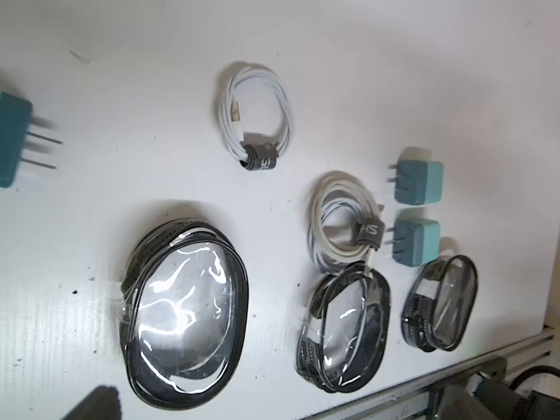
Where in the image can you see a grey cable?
(340, 222)

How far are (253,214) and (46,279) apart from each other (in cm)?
13.5

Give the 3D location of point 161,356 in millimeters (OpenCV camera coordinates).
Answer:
(-79, 90, 240)

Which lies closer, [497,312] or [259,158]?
[259,158]

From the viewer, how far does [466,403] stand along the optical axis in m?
0.085

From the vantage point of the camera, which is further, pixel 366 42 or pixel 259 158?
pixel 366 42

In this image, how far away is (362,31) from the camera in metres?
0.307

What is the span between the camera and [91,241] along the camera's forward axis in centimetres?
21.3

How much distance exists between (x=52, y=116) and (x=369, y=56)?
0.817 feet

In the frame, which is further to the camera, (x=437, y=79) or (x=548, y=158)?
(x=548, y=158)

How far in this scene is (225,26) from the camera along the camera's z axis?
0.786ft

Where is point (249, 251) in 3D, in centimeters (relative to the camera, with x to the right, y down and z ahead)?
(-2.4, 3.0, 27.6)

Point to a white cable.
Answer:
[257, 121]

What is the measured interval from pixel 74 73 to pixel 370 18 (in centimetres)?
23.9

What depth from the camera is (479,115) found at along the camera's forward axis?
0.431 meters

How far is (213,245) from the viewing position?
25.1cm

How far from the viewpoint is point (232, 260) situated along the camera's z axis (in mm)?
242

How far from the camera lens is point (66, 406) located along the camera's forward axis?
21.9cm

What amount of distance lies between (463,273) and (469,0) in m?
0.282
